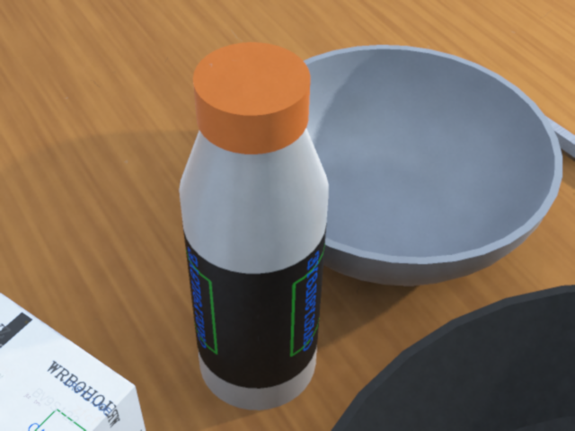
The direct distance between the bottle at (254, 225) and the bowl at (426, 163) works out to 169 millimeters.
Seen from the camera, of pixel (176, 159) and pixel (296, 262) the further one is pixel (176, 159).
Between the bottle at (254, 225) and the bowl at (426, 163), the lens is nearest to the bottle.
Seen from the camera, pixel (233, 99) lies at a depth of 202 millimeters.
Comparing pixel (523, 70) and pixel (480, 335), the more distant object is pixel (523, 70).
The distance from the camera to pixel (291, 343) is 265 millimeters.
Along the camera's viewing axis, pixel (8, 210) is 354 millimeters out.
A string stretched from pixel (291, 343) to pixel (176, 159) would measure 141 millimeters.
